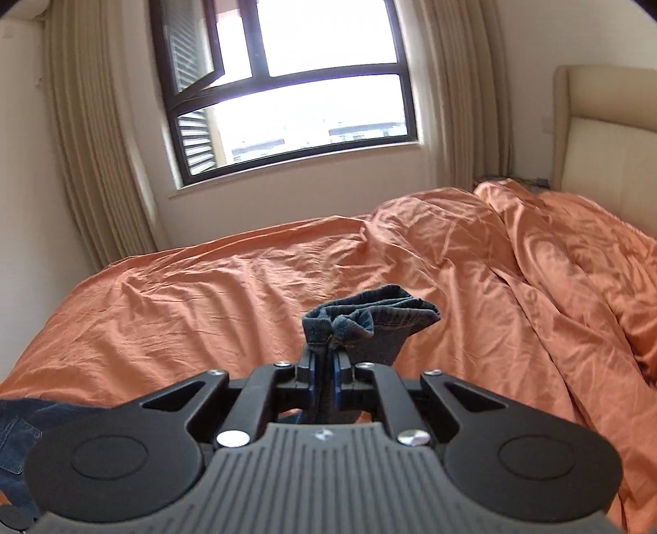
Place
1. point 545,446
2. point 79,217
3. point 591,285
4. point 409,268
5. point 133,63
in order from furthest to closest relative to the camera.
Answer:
1. point 79,217
2. point 133,63
3. point 409,268
4. point 591,285
5. point 545,446

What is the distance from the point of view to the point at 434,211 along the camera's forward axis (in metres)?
0.792

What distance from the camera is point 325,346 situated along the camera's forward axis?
0.131 meters

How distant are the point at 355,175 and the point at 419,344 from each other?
126.0 centimetres

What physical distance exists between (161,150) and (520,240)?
1701mm

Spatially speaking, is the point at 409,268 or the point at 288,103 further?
the point at 288,103

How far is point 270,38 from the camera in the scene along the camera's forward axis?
1290 mm

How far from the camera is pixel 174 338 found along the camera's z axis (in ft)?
1.907

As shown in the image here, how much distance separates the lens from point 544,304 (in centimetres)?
43.9

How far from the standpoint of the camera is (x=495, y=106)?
1237mm

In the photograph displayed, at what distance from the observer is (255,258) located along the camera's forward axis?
841mm

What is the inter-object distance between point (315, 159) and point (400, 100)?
2.102ft

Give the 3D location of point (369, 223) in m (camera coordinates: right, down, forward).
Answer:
(0.120, -0.152, 0.849)

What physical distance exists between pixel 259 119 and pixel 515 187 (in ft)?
4.399

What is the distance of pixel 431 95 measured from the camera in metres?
1.282

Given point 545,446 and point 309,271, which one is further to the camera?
point 309,271

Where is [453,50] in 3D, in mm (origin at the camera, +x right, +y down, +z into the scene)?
(618, -1107, 1104)
